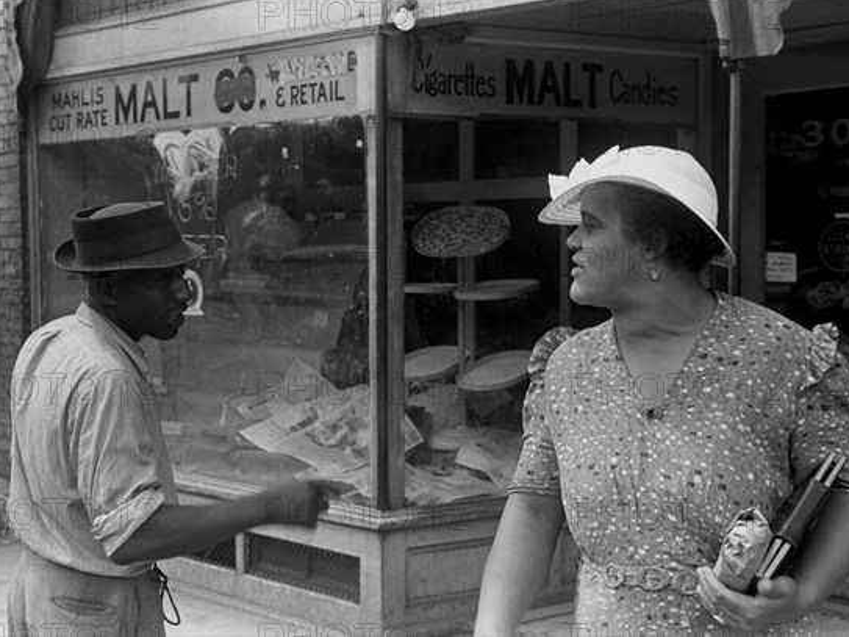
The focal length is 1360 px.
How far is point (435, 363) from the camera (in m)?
5.770
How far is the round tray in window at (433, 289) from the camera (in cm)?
576.2
